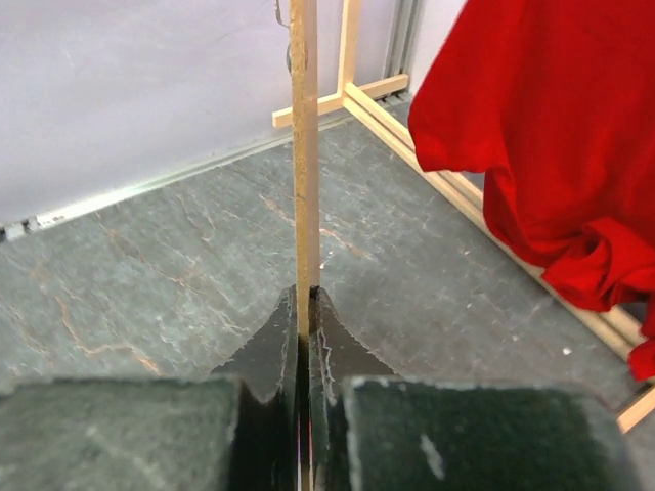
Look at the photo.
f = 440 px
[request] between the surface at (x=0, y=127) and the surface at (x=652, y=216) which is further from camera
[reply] surface at (x=0, y=127)
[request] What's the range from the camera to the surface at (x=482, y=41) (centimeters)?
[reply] 34.0
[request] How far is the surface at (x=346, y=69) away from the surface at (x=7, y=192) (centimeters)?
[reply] 53.4
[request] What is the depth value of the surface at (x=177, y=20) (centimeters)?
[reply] 55.0
